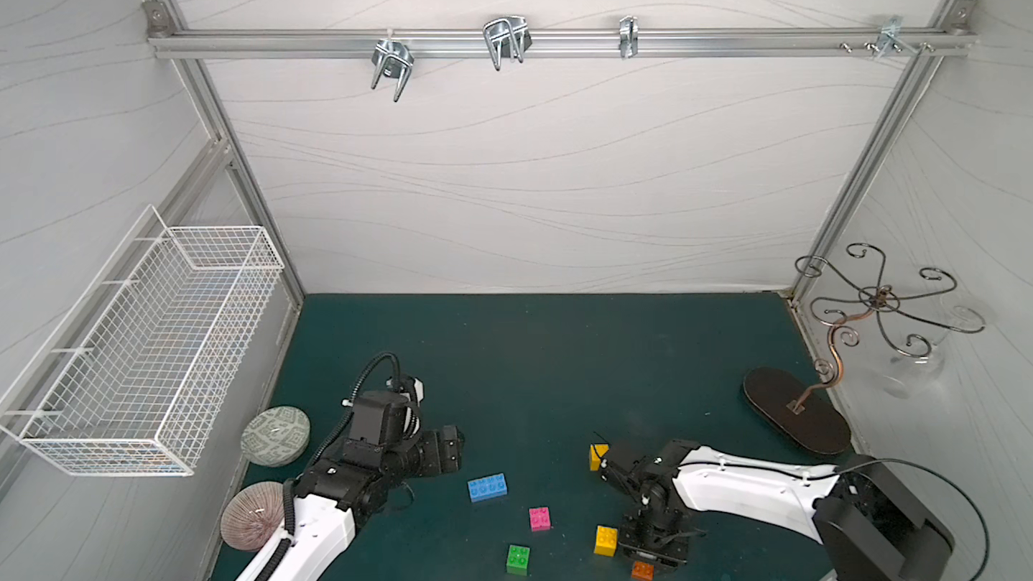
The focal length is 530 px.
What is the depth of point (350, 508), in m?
0.55
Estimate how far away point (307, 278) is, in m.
1.23
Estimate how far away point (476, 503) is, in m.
0.91
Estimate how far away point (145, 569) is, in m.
0.76
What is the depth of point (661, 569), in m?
0.77
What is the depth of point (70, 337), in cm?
63.3
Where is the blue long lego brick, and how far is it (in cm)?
(482, 489), 91.6 cm
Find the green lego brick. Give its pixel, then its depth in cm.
(519, 556), 81.8 cm
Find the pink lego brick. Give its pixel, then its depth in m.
(540, 516), 0.881 m
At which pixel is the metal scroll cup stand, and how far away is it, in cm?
(848, 312), 81.4 cm
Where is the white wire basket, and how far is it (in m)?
(129, 376), 0.693 m
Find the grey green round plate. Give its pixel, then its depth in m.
(273, 437), 0.977 m
